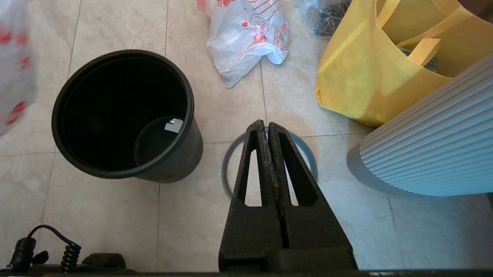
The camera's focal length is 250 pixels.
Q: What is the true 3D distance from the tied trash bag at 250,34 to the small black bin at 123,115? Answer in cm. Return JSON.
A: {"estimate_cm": 41.5}
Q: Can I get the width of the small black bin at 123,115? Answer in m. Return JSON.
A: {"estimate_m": 0.262}
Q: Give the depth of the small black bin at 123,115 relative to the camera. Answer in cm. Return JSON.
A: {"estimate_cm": 66.1}
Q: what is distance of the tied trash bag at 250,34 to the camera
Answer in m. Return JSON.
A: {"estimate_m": 0.709}
